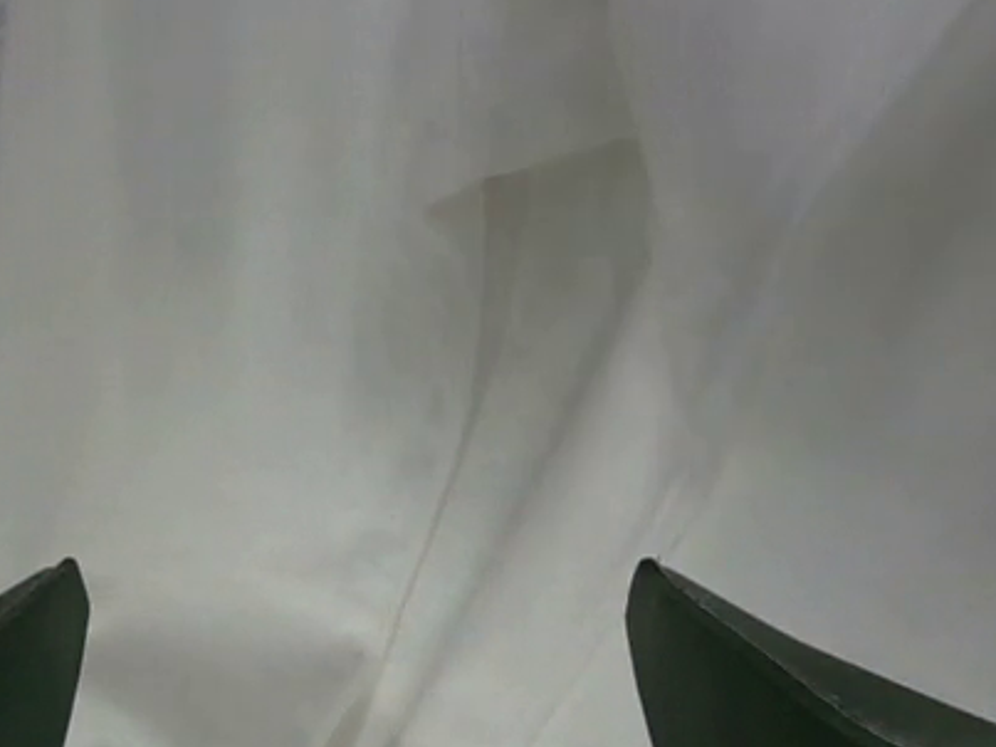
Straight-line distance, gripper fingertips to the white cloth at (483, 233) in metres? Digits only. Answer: 0.07
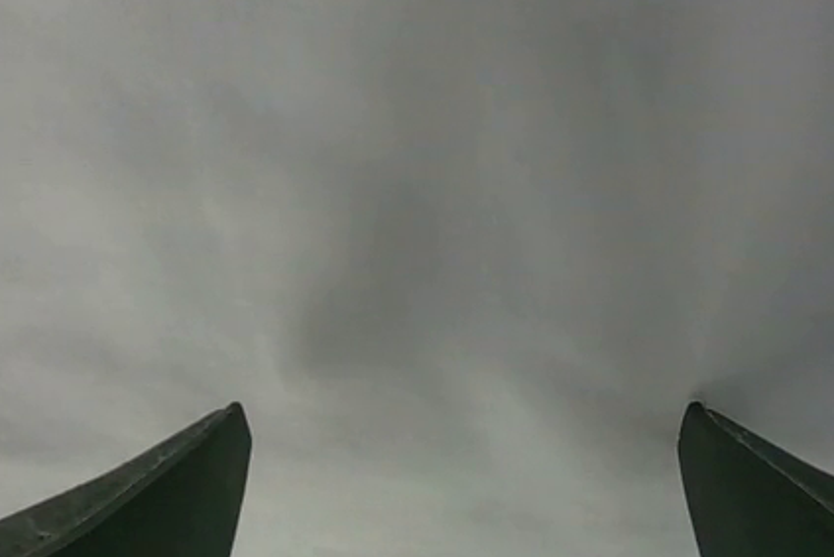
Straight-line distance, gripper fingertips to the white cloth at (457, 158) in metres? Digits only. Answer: 0.05
